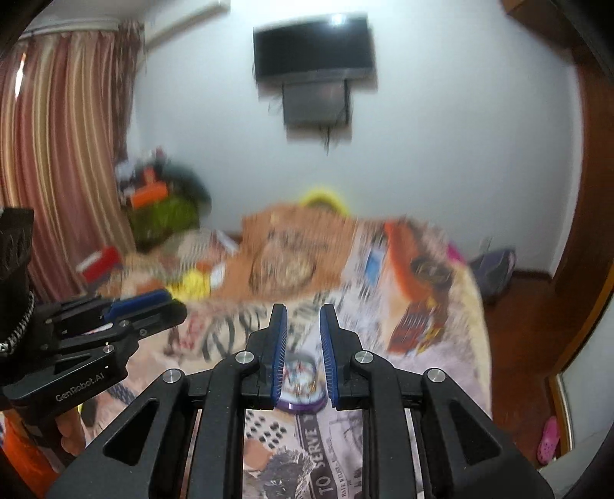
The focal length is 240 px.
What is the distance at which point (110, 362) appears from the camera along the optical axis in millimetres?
76

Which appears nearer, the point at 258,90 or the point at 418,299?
the point at 418,299

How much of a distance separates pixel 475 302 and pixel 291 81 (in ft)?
4.680

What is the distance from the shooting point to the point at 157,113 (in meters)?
1.507

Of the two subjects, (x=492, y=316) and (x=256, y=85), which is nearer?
(x=492, y=316)

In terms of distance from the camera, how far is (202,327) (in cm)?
43.6

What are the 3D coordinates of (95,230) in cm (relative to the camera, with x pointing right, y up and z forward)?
(-155.4, 17.8, 131.0)

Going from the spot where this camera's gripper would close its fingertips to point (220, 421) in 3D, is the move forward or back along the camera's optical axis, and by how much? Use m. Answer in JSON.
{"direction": "back", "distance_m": 0.080}

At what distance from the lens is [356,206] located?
4.934 ft

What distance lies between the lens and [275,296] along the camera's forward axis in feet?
2.182

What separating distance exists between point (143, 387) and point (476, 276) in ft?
5.316

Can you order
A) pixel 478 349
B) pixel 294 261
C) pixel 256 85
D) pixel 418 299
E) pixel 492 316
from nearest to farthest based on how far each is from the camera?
pixel 478 349 → pixel 418 299 → pixel 294 261 → pixel 492 316 → pixel 256 85

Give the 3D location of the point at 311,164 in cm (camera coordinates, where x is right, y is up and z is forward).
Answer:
(7.8, 57.4, 144.6)

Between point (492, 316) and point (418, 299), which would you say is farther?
point (492, 316)

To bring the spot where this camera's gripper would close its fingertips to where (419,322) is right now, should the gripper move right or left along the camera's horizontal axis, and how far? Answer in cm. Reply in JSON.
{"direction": "right", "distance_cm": 24.2}

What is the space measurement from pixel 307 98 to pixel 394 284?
3.792 ft

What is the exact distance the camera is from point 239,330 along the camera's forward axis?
443 mm

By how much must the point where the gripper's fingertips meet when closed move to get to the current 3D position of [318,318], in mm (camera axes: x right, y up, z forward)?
(36, -88, 316)

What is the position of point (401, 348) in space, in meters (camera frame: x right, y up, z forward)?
(0.179, -0.165, 0.363)

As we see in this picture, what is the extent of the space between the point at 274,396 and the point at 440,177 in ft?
5.126

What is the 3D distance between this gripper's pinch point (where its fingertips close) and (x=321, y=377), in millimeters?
242

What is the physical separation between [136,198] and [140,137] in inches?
34.53

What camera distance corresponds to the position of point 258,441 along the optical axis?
224mm

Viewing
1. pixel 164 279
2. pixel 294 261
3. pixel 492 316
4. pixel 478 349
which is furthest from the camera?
pixel 492 316

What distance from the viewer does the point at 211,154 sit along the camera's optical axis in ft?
5.202

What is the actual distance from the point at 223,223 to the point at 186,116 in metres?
0.946

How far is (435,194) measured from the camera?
1.299m
